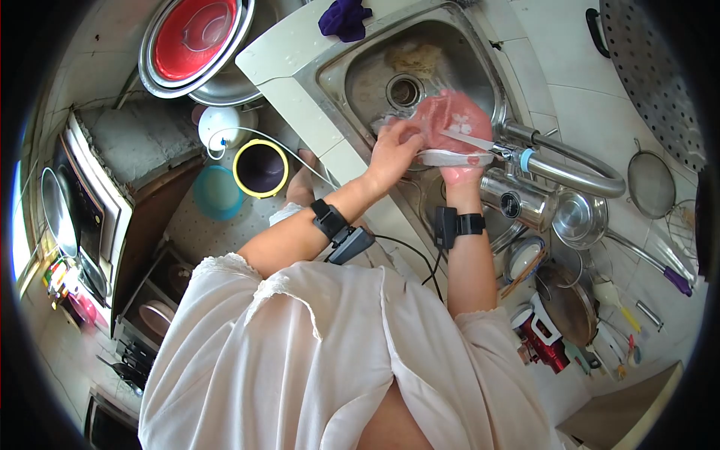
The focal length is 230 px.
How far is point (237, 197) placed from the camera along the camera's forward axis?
113.0 cm

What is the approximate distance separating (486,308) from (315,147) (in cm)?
42.0

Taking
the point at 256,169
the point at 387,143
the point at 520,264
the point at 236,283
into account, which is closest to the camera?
the point at 236,283

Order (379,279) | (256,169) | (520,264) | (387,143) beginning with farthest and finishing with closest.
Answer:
(256,169)
(520,264)
(387,143)
(379,279)

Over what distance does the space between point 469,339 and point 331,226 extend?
0.801ft

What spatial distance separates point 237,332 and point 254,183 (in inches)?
45.20

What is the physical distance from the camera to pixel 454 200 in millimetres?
384

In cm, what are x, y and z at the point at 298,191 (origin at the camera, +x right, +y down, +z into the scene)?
(-22.2, -11.4, 74.7)

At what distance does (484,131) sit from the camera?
0.36m

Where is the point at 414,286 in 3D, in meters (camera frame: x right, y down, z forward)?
(0.079, 0.096, 0.350)

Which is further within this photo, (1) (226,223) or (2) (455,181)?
(1) (226,223)

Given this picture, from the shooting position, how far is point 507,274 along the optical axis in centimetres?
64.0

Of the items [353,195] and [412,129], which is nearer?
[353,195]

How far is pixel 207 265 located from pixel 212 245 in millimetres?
1380

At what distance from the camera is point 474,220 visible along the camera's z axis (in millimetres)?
364

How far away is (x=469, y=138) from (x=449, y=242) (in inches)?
6.74

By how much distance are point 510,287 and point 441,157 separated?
1.890 ft

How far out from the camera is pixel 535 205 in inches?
8.10

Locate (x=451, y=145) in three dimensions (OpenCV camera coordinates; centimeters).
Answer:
(15.8, -14.3, 37.8)

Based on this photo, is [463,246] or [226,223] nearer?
[463,246]

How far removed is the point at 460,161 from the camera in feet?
1.19

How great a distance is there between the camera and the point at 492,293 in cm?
33.6

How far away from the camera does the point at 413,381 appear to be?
0.508ft
